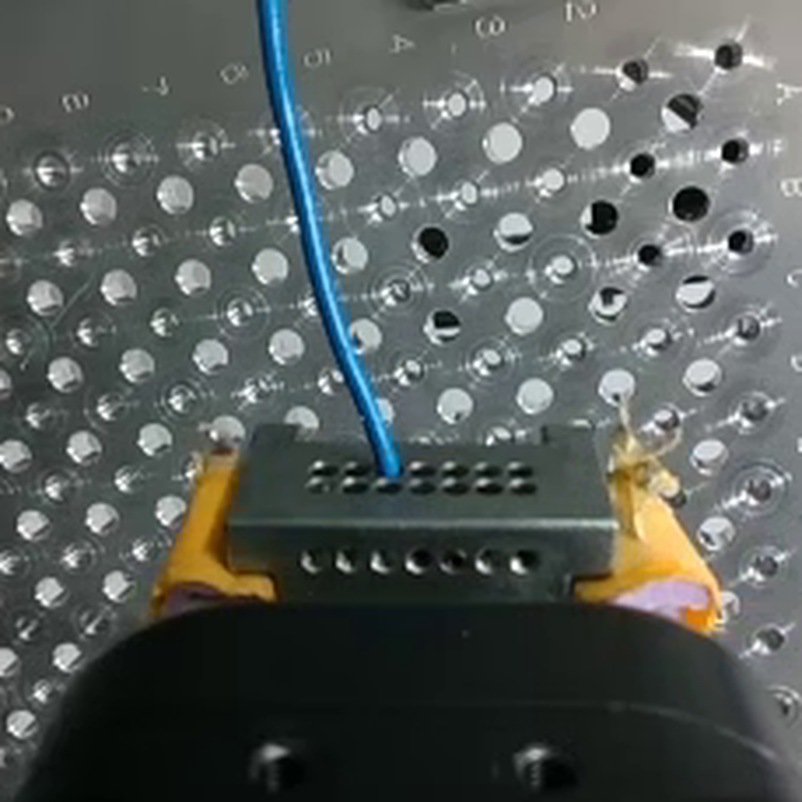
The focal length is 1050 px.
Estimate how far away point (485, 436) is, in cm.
26.4
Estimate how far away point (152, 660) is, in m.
0.083
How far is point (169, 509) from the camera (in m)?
0.282
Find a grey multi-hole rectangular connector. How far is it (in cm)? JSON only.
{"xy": [488, 527], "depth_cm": 11.4}
